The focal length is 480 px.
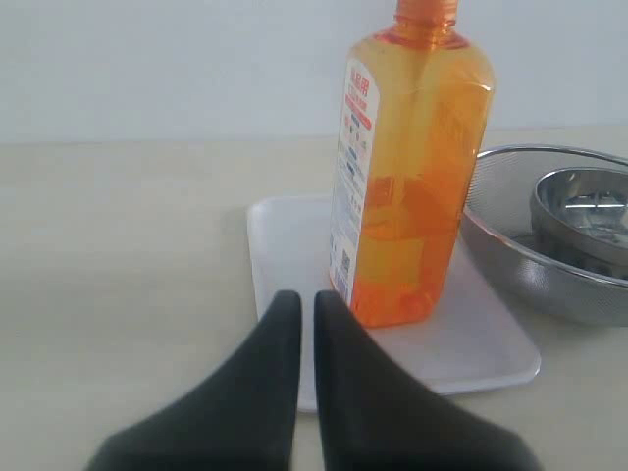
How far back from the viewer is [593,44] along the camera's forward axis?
65.8 cm

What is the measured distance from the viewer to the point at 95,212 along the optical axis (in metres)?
0.512

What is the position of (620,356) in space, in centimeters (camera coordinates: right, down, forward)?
(23.0, 10.6, 36.3)

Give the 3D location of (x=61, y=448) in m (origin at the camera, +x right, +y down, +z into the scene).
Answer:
(-0.148, 0.139, 0.288)

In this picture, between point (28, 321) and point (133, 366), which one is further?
point (28, 321)

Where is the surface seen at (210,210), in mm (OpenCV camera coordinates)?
(-109, -4, 521)

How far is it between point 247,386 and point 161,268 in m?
0.387

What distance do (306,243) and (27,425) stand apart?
0.260 m

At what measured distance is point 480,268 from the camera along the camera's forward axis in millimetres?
425

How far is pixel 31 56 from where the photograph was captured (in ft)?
1.893

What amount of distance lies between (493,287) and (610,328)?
92 millimetres

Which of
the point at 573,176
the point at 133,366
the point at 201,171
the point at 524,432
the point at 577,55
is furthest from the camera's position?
the point at 577,55

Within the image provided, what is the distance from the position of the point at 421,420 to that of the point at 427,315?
339mm

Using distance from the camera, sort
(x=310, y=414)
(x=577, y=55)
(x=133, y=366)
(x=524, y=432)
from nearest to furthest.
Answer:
(x=310, y=414) < (x=524, y=432) < (x=133, y=366) < (x=577, y=55)

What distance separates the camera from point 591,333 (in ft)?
1.257

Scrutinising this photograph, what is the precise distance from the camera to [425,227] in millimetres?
325

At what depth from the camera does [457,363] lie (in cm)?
35.2

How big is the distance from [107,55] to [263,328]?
1.933ft

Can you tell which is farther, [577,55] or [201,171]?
[577,55]

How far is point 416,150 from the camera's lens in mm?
294

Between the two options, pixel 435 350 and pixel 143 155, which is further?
pixel 143 155

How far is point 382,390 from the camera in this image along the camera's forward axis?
0.068 meters

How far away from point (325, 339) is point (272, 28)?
1.855 feet
